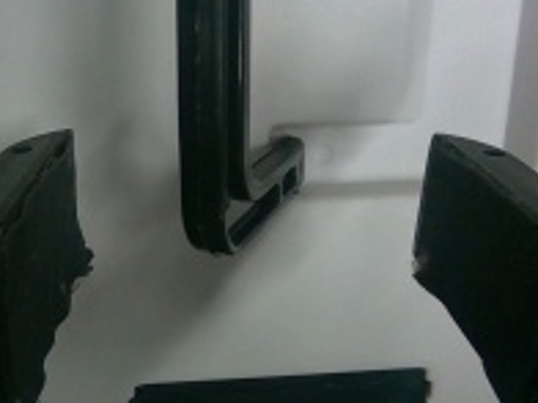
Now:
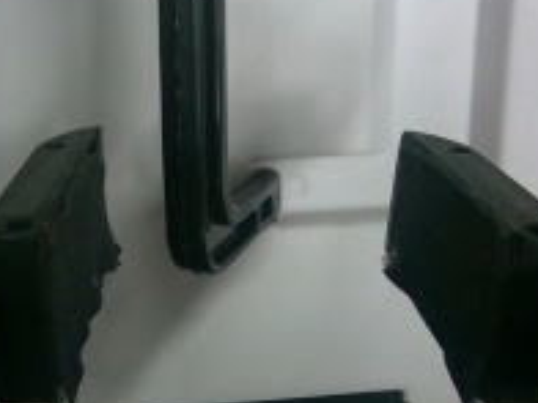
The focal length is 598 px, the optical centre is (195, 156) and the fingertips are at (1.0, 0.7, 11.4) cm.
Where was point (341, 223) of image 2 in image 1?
[370, 195]
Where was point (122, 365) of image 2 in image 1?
[135, 341]
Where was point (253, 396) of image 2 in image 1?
[270, 371]
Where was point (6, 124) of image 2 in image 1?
[12, 110]
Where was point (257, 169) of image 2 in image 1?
[280, 137]
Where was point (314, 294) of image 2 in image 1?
[338, 270]
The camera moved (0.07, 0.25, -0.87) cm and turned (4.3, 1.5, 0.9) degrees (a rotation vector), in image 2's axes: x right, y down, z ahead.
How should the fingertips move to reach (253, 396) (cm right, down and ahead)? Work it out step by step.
Same point in image 1: (270, 371)
Lens distortion: small
Without the rotation = (270, 371) rotated by (-4.3, -1.5, -0.9) degrees = (260, 421)
Disparity in y = 421 − 396 = 25 px
Pixels from centre = 421 − 156 = 265 px
Depth = (focal length × move down − pixels from centre × move ahead) ÷ disparity = (598 × 0.25 − 265 × (-0.87)) ÷ 25 = (149.5 − (-230.55)) ÷ 25 = 380.05 ÷ 25 = 15.2 cm
Right of the camera = (x − centre x) × depth ÷ focal length = (253 − 195) × 15.2 ÷ 598 = 1.5 cm
Down from the camera = (y − centre y) × depth ÷ focal length = (396 − 156) × 15.2 ÷ 598 = 6.1 cm
From the fingertips = (right, down, depth) − fingertips = (1.5, 6.1, 15.2) − (1.0, 0.7, 11.4) = (0.5, 5.4, 3.8) cm
Would the fingertips close on that exact spot? no
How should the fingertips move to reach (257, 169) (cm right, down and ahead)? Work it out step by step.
Same point in image 1: (280, 137)
Lens distortion: small
Without the rotation = (280, 137) rotated by (-4.3, -1.5, -0.9) degrees = (264, 181)
Disparity in y = 181 − 169 = 12 px
Pixels from centre = 181 − 156 = 25 px
Depth = (focal length × move down − pixels from centre × move ahead) ÷ disparity = (598 × 0.25 − 25 × (-0.87)) ÷ 12 = (149.5 − (-21.75)) ÷ 12 = 171.25 ÷ 12 = 14.3 cm
Right of the camera = (x − centre x) × depth ÷ focal length = (257 − 195) × 14.3 ÷ 598 = 1.5 cm
Down from the camera = (y − centre y) × depth ÷ focal length = (169 − 156) × 14.3 ÷ 598 = 0.3 cm
From the fingertips = (right, down, depth) − fingertips = (1.5, 0.3, 14.3) − (1.0, 0.7, 11.4) = (0.5, -0.4, 2.9) cm
Would the fingertips close on that exact spot? no
